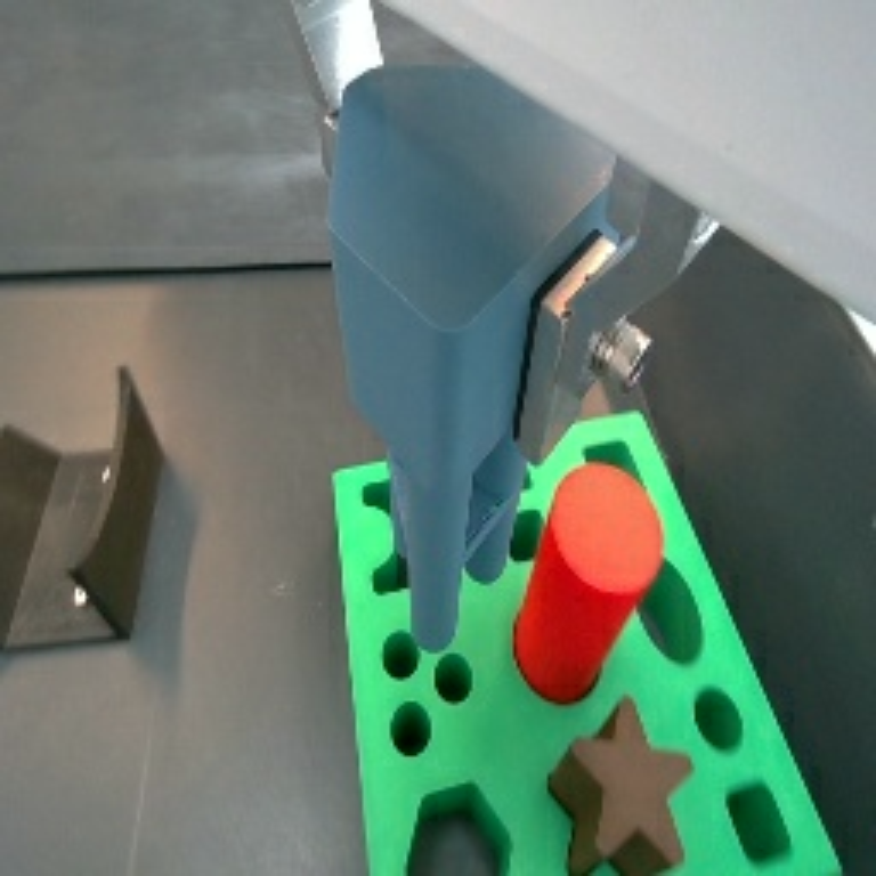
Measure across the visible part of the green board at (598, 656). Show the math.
True span ≈ 22.8 cm
Edges: (354, 679), (739, 643)
Span in pixels = sqrt((739 - 354)^2 + (679 - 643)^2) = 387 px
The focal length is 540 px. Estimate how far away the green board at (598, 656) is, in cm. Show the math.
Depth = focal length * true span / span in pixels = 540 * 22.8 / 387 = 31.8 cm
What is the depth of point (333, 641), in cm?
36.0
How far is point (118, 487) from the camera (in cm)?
34.7
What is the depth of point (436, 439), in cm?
13.4
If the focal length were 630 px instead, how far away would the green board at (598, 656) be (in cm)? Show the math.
Depth = focal length * true span / span in pixels = 630 * 22.8 / 387 = 37.1 cm
